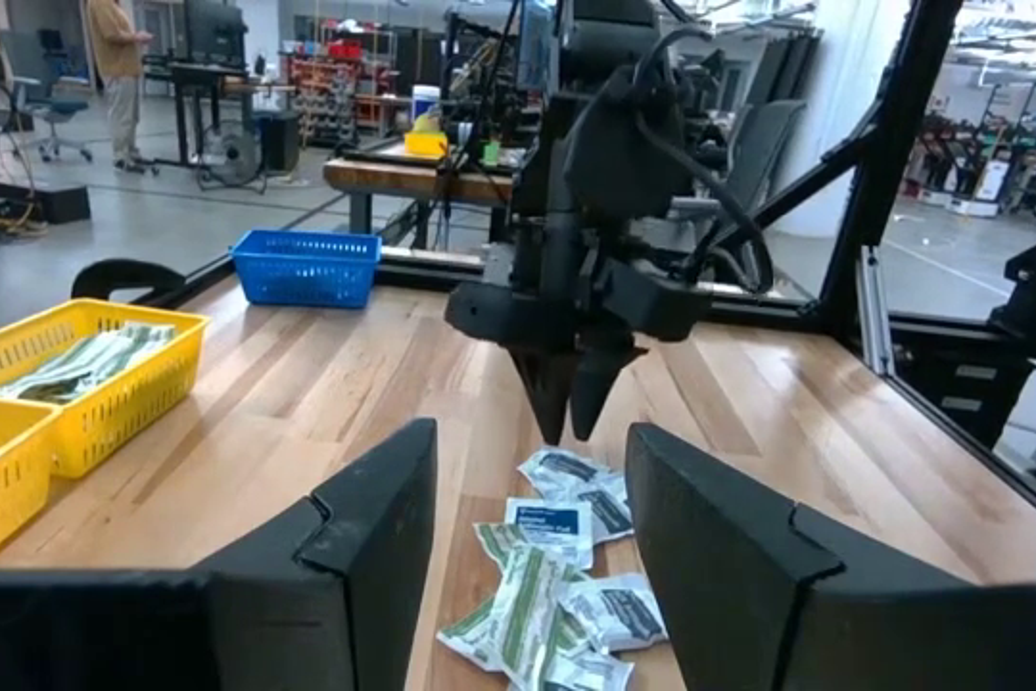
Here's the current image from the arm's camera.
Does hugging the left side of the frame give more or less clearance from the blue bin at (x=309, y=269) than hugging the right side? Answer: less
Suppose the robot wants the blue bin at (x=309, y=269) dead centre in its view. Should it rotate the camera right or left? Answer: left
